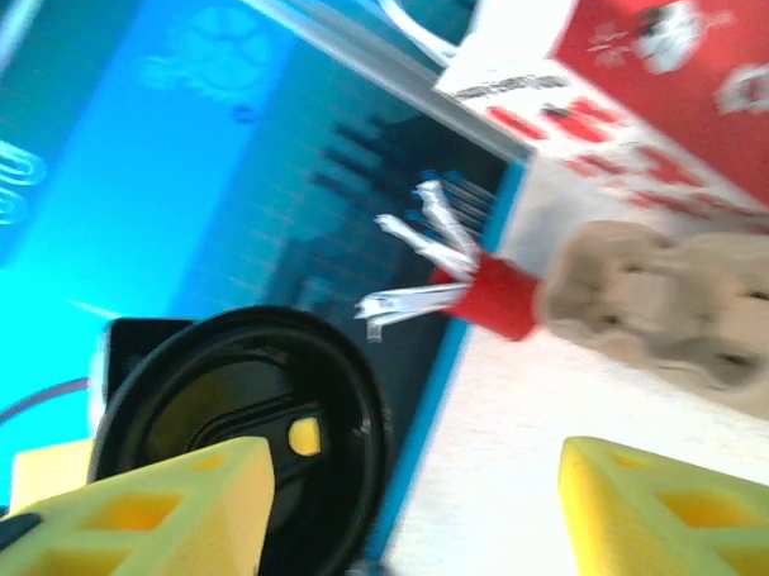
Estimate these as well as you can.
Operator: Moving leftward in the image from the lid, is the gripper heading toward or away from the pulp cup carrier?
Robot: away from
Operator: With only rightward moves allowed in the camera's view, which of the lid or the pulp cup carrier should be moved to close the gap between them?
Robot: the lid
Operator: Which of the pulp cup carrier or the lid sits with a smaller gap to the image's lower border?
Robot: the lid
